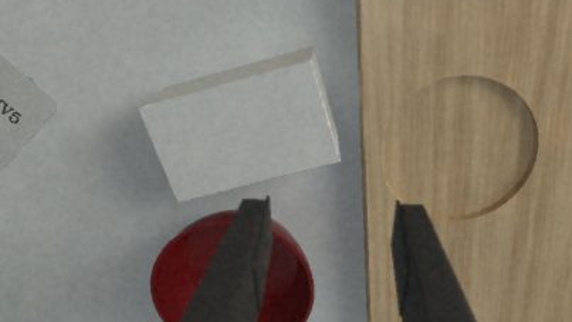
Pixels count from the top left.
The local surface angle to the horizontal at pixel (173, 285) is 69 degrees.
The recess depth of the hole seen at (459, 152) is 0.003 metres.
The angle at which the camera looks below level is 66 degrees.
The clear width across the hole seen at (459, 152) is 0.050 metres.
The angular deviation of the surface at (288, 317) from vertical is 17 degrees.
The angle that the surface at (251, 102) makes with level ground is 0 degrees.
